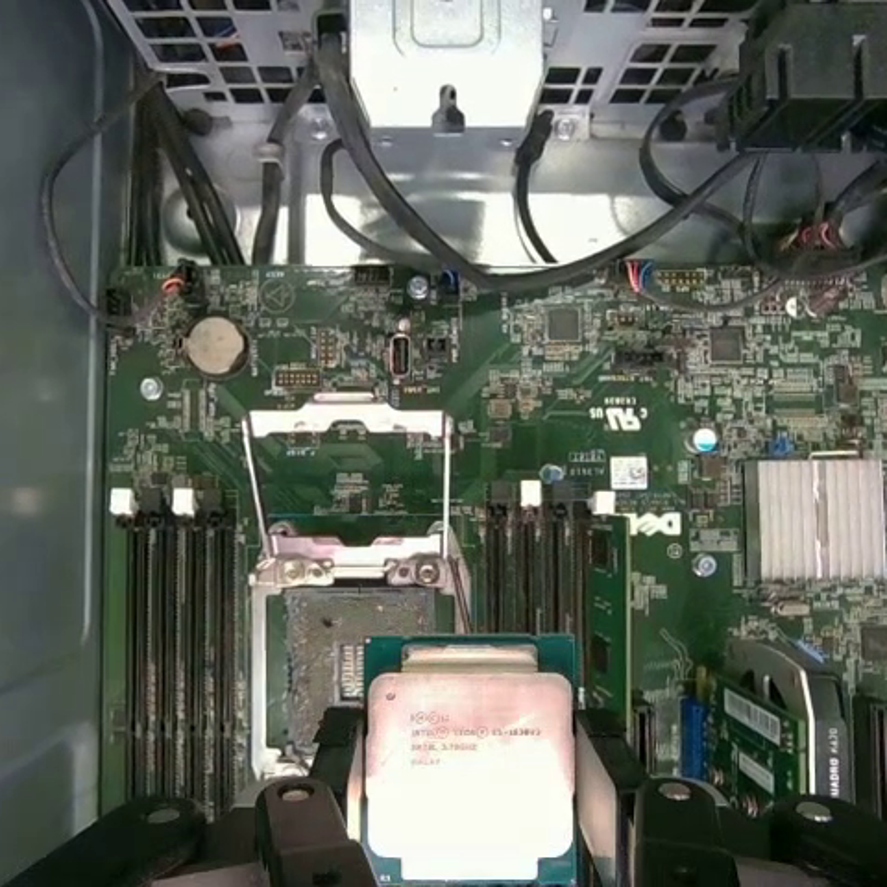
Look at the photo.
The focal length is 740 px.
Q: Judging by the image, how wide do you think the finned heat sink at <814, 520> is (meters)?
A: 0.046 m
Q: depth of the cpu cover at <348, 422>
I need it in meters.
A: 0.258 m
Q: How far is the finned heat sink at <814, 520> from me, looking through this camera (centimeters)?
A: 24.8 cm
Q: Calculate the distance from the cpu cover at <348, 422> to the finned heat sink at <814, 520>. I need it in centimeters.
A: 16.3 cm
